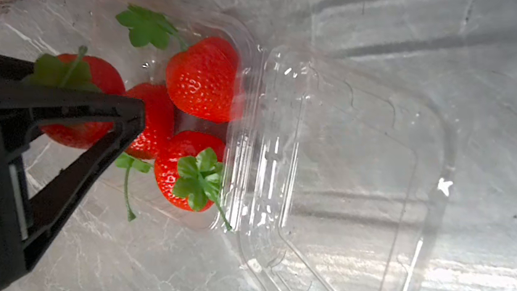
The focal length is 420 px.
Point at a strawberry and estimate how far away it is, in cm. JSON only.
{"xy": [203, 68], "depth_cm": 19.6}
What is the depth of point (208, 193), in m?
0.21
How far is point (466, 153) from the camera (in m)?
0.18
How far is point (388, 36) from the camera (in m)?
0.18
